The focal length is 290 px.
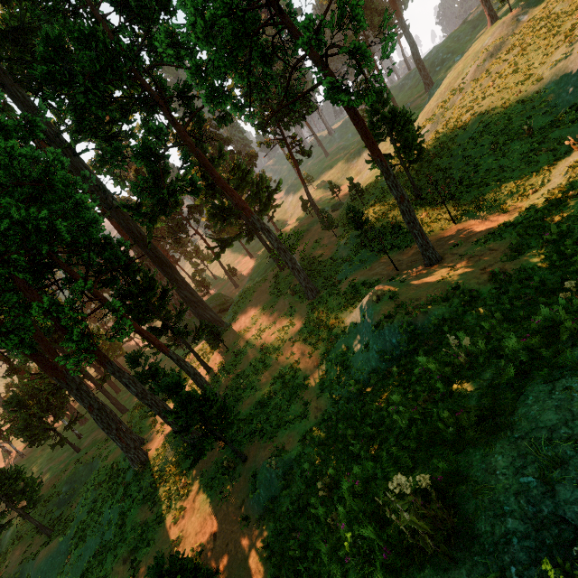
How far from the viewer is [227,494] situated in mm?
14023

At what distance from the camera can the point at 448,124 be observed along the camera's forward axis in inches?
1016

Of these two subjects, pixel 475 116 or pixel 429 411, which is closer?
pixel 429 411

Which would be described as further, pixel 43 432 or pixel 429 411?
pixel 43 432

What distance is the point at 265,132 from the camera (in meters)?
30.5

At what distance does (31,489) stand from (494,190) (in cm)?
3860

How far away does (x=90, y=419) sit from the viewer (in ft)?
128

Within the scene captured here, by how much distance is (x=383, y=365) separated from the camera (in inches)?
488

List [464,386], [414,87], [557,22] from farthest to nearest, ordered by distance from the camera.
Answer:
[414,87] > [557,22] > [464,386]

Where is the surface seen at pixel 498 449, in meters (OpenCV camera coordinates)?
(2.39, 1.82, 3.28)

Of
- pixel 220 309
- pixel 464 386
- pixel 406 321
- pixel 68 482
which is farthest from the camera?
pixel 220 309

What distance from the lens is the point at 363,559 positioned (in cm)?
345

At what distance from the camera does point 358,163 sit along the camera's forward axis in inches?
2031

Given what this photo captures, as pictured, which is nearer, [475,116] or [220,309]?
[475,116]

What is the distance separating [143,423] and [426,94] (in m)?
58.6

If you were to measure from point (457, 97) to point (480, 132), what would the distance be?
959 centimetres

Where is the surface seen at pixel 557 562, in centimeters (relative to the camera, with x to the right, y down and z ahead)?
(192, 196, 207)

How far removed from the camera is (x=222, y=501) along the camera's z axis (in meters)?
13.8

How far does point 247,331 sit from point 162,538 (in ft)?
54.4

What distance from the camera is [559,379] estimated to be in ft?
12.0

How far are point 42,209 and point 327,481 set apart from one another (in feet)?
62.5

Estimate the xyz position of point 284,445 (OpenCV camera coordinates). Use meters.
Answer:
(-0.20, 7.67, 14.14)

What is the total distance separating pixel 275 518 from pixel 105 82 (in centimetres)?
2753
